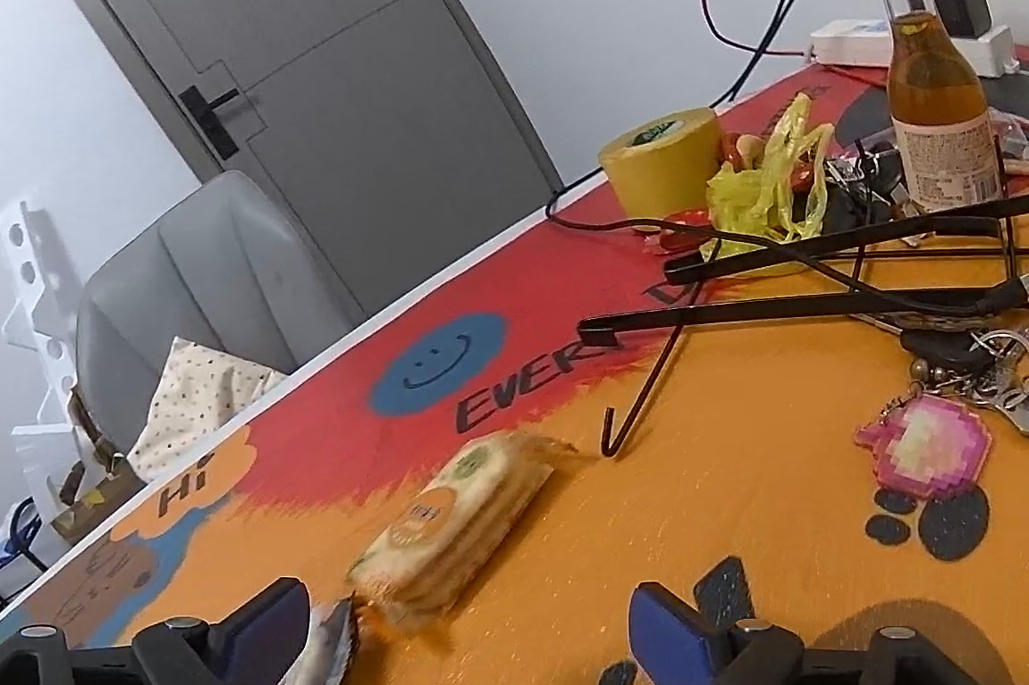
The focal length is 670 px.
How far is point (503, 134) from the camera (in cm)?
186.7
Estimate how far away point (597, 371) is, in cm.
31.1
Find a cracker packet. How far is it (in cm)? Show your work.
Position in the image: (461, 527)
Edges: (375, 612), (544, 435)
Size in pixels = √((544 - 375)² + (612 - 435)²) = 245 px
True size ≈ 9.4 cm
Depth = focal length × true size / size in pixels = 670 × 9.4 / 245 = 25.7 cm
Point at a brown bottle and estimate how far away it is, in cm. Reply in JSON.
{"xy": [934, 99], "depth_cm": 21.3}
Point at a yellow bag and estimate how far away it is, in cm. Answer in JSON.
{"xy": [768, 184], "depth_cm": 28.0}
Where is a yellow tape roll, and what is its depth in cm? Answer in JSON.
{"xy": [663, 155], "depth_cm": 34.9}
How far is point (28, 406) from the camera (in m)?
1.820
